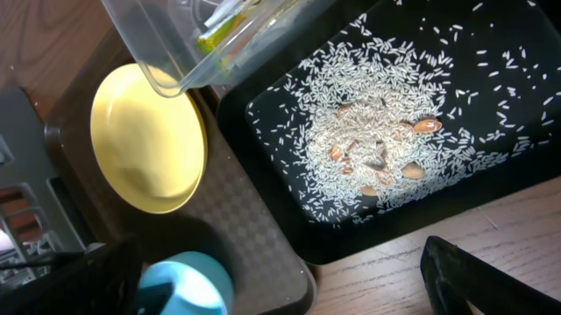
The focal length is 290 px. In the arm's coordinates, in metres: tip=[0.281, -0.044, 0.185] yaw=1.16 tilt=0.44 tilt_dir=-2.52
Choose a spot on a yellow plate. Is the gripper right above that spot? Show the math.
Yellow plate: pixel (146, 128)
Going straight down, the gripper lands at: (355, 155)
Error right in the picture: about -0.261 m
Error up in the picture: about 0.012 m
Picture right, in the arm's axes = (cos(yaw), sin(yaw)) = (cos(1.16), sin(1.16)) = (0.399, 0.917)
Picture up, in the arm's axes = (-sin(yaw), cos(yaw)) = (-0.917, 0.399)
Move = error right * picture right + error up * picture up = -0.261 * (0.399, 0.917) + 0.012 * (-0.917, 0.399) = (-0.115, -0.235) m
Goal = tip + move = (0.281, -0.044) + (-0.115, -0.235) = (0.166, -0.279) m
Distance to move = sqrt((-0.115)^2 + (-0.235)^2) = 0.262 m
Lined up (within 0.02 m)? 0.262 >= 0.02, so no
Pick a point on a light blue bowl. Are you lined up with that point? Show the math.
Light blue bowl: pixel (197, 279)
Going straight down, the gripper lands at: (355, 155)
Error right in the picture: about -0.177 m
Error up in the picture: about -0.171 m
Picture right, in the arm's axes = (cos(yaw), sin(yaw)) = (cos(1.16), sin(1.16)) = (0.399, 0.917)
Picture up, in the arm's axes = (-sin(yaw), cos(yaw)) = (-0.917, 0.399)
Move = error right * picture right + error up * picture up = -0.177 * (0.399, 0.917) + (-0.171) * (-0.917, 0.399) = (0.086, -0.231) m
Goal = tip + move = (0.281, -0.044) + (0.086, -0.231) = (0.367, -0.275) m
Distance to move = sqrt(0.086^2 + (-0.231)^2) = 0.246 m
Lined up (within 0.02 m)? 0.246 >= 0.02, so no
